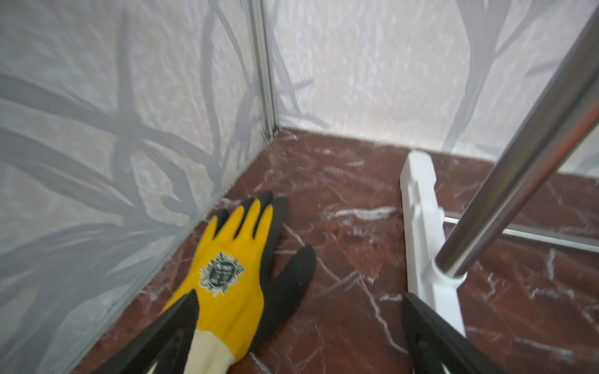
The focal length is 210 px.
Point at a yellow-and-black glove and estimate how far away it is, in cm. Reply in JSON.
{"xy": [246, 301], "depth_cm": 18.9}
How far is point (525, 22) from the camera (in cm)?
29.3
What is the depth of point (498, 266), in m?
0.236
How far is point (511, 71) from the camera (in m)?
0.327
